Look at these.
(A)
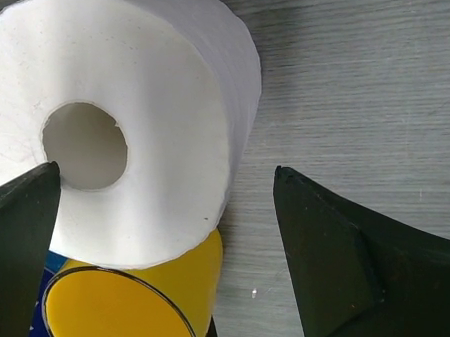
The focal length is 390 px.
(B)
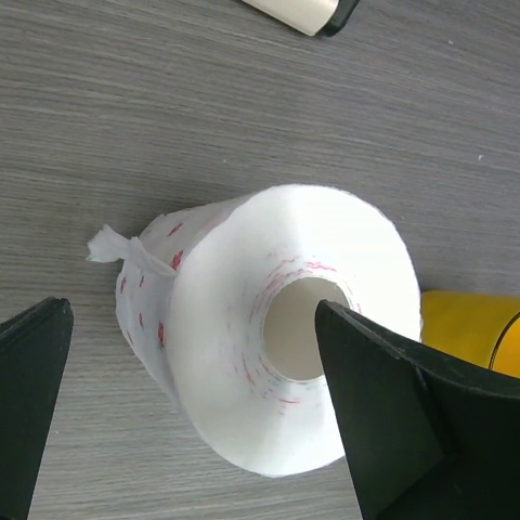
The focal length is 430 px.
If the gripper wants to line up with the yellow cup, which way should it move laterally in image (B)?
Right

